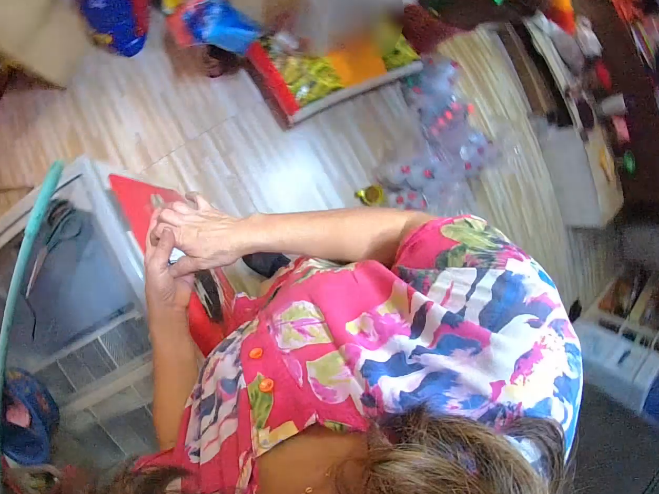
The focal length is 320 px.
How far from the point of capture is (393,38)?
1.025 metres

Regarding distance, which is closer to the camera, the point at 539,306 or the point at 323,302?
the point at 539,306

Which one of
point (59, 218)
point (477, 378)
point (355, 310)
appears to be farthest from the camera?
point (59, 218)

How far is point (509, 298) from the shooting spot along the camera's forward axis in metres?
0.175

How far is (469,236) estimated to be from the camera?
0.235 meters

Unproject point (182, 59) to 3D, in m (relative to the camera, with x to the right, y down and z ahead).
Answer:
(-0.577, -0.788, 1.067)

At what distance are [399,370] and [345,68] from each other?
1129mm

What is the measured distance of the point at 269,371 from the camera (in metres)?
0.251

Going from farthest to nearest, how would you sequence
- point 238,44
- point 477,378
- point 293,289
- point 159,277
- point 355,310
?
point 238,44, point 159,277, point 293,289, point 355,310, point 477,378

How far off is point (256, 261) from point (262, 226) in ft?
2.551

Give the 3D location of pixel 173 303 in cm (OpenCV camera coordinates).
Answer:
(-19.5, 7.2, 36.8)

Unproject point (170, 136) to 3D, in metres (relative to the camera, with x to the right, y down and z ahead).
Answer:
(-0.619, -0.451, 1.122)

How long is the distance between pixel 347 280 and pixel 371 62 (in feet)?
3.421

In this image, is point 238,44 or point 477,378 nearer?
point 477,378

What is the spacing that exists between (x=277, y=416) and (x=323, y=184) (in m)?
1.130

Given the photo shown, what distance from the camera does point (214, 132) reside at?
1.163m

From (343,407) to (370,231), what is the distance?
0.208 meters

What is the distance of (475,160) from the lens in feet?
4.052

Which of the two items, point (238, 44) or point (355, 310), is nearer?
point (355, 310)

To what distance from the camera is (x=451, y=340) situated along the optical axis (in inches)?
7.04

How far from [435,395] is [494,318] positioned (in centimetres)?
5.6

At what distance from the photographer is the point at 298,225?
0.372 metres

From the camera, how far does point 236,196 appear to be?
4.054ft
